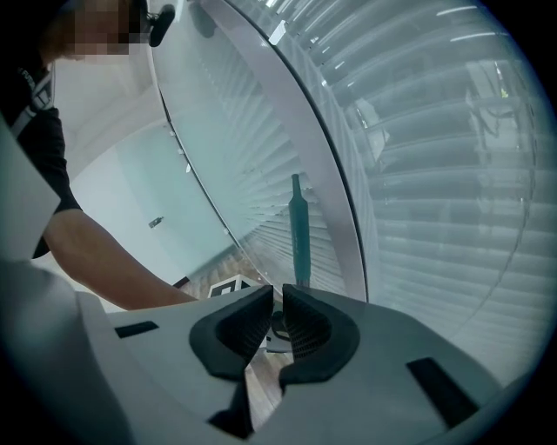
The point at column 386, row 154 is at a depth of 0.08 metres.
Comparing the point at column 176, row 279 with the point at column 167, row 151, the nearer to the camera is the point at column 167, row 151.
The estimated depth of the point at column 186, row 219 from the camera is 1.80 metres.
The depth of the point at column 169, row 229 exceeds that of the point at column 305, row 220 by 1.54 metres.
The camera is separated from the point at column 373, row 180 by 0.10 metres.
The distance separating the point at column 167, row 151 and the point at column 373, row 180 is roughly 2.51 metres.
